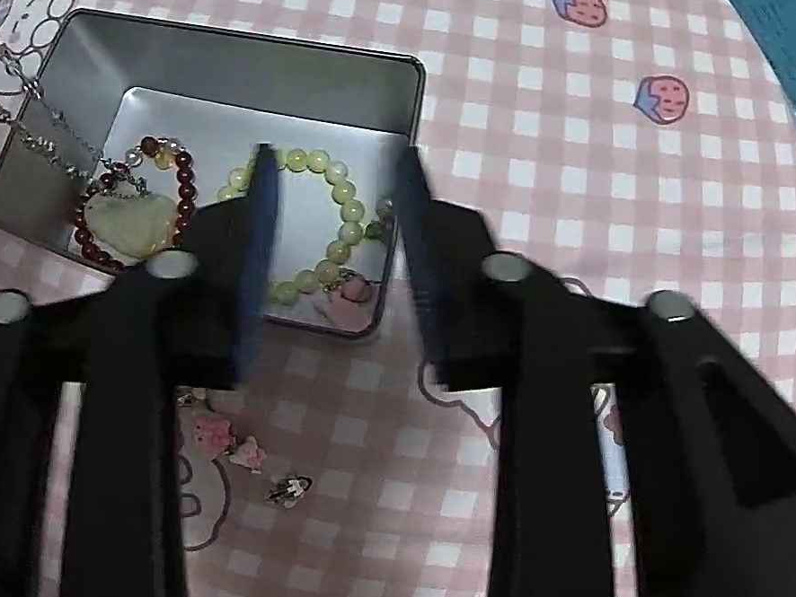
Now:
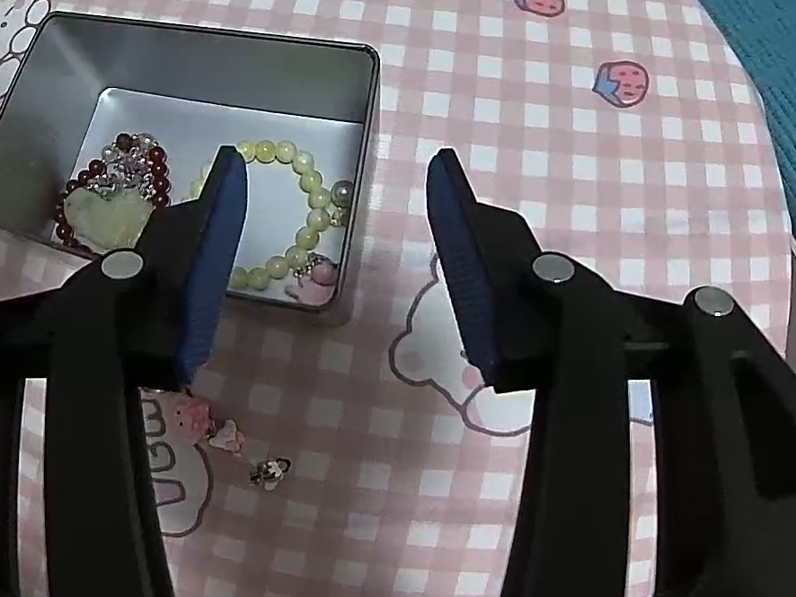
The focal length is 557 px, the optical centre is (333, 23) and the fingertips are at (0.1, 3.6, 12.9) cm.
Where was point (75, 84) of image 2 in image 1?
[98, 82]
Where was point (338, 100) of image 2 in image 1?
[377, 109]
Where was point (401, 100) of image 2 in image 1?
[439, 109]
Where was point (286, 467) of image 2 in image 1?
[307, 486]
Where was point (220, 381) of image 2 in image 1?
[242, 397]
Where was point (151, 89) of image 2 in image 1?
[178, 90]
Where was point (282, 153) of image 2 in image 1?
[315, 163]
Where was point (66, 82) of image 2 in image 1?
[90, 79]
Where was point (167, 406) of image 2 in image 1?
[187, 420]
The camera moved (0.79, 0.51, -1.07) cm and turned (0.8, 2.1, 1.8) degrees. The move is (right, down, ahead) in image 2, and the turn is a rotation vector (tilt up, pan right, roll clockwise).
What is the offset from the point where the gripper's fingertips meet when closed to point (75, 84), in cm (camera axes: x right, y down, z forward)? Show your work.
In image 1: (98, 82)
Lens distortion: noticeable, but triangulation still works here
With the camera's turn undone = (98, 82) rotated by (-0.8, -2.1, -1.8) degrees = (75, 99)
Shift in y = 99 - 84 = 15 px
Pixels from centre = 99 - 23 = 76 px
Depth = (focal length * move down - pixels from centre * move ahead) / shift = (557 * 0.51 - 76 * (-1.07)) / 15 = (284.07 - (-81.32)) / 15 = 365.39 / 15 = 24.4 cm
Right of the camera ≈ -12.4 cm
Down from the camera ≈ 2.9 cm
Offset = (right, down, depth) - fingertips = (-12.4, 2.9, 24.4) - (0.1, 3.6, 12.9) = (-12.5, -0.7, 11.5) cm
Would closing now pinch that exact spot? no
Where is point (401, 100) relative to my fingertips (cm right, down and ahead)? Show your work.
In image 1: (439, 109)
Lens distortion: small
With the camera's turn undone = (439, 109) rotated by (-0.8, -2.1, -1.8) degrees = (421, 113)
Shift in x = 421 - 401 = 20 px
Pixels from centre = 421 - 333 = 88 px
Depth = (focal length * move right - pixels from centre * move ahead) / shift = (557 * 0.79 - 88 * (-1.07)) / 20 = (440.03 - (-94.16)) / 20 = 534.19 / 20 = 26.7 cm
Right of the camera = (x - centre x) * depth / focal length = (401 - 333) * 26.7 / 557 = 3.3 cm
Down from the camera = (y - centre y) * depth / focal length = (100 - 23) * 26.7 / 557 = 3.7 cm
Offset = (right, down, depth) - fingertips = (3.3, 3.7, 26.7) - (0.1, 3.6, 12.9) = (3.2, 0.1, 13.8) cm
Would closing now pinch that exact spot? no
